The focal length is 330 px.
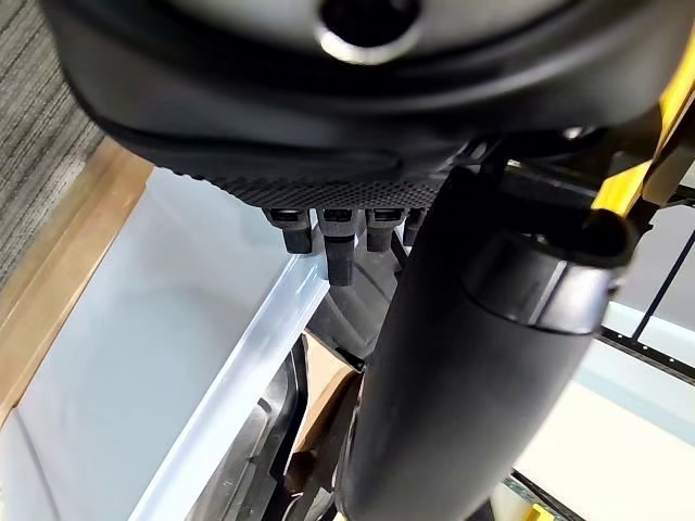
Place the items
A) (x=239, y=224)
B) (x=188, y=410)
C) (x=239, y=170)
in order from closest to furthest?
1. (x=239, y=170)
2. (x=188, y=410)
3. (x=239, y=224)

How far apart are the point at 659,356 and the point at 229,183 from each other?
0.95 metres

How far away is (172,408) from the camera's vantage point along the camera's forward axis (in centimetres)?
24.9

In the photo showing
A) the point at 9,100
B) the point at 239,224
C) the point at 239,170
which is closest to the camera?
the point at 239,170

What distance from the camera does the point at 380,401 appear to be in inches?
2.93

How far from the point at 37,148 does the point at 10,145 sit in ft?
0.09

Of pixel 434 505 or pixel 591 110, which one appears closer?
pixel 591 110

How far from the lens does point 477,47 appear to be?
0.04m

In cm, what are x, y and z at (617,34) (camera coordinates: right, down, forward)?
(2.8, -2.7, 3.6)

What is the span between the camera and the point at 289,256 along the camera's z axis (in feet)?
0.80

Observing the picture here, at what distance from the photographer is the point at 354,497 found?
9.2 cm

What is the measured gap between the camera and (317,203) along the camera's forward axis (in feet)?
0.30

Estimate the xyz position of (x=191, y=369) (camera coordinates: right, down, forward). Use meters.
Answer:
(-0.133, 0.074, 0.254)

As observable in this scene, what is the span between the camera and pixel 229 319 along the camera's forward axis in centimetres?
25.2

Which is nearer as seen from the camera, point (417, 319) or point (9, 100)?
point (417, 319)

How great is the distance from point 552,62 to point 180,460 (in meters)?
0.28

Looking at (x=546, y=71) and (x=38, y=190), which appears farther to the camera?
(x=38, y=190)

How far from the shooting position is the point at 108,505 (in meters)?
0.25

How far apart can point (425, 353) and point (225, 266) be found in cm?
25.0

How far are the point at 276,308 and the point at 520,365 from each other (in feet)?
0.63

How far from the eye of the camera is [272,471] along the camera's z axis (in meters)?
0.34

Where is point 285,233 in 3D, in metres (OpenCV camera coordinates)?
(-0.040, -0.020, 0.166)
